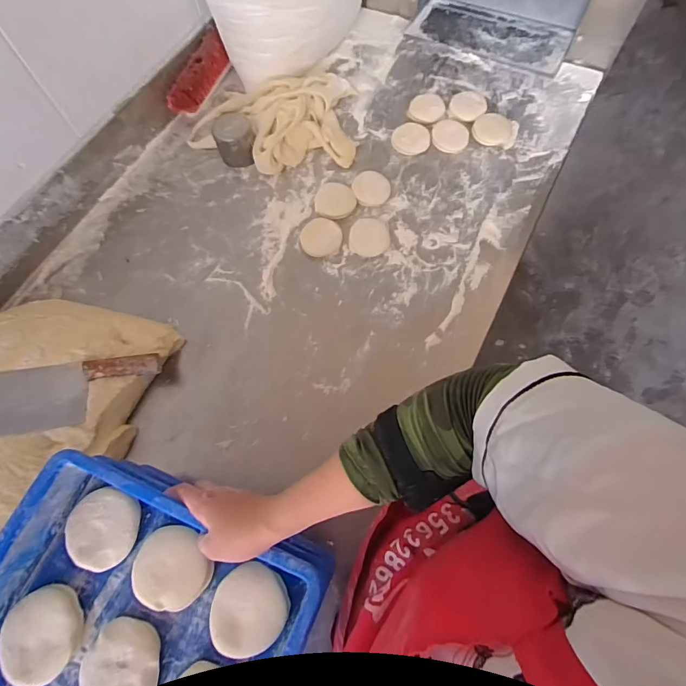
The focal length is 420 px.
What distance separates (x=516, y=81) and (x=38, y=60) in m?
0.92

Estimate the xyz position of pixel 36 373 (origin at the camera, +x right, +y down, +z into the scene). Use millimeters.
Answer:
(-473, 46, 647)

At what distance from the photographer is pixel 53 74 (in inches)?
27.33

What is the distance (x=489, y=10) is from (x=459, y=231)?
0.67 m

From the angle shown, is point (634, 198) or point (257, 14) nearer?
point (257, 14)

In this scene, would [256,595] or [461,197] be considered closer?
[256,595]

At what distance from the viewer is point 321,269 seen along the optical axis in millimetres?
761

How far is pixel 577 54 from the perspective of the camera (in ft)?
3.09

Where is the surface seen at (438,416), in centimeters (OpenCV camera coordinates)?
(7.5, 5.8, 33.1)

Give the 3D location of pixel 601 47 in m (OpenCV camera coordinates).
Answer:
(0.564, -0.643, 0.915)

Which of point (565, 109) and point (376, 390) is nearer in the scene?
point (376, 390)

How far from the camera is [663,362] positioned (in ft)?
4.60

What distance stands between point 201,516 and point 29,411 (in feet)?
1.24

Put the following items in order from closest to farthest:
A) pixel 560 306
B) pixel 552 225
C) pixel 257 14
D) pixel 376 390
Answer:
pixel 376 390, pixel 257 14, pixel 560 306, pixel 552 225

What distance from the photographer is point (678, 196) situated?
5.759 feet

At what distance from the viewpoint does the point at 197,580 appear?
0.42 m

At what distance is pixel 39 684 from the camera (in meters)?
0.40

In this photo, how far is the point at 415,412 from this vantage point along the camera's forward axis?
343 millimetres

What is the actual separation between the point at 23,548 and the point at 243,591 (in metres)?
0.23

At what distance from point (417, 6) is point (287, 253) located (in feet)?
2.42

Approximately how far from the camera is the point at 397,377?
2.232 ft

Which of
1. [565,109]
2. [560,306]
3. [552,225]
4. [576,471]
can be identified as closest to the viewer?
[576,471]

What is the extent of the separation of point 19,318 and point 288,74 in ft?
2.38
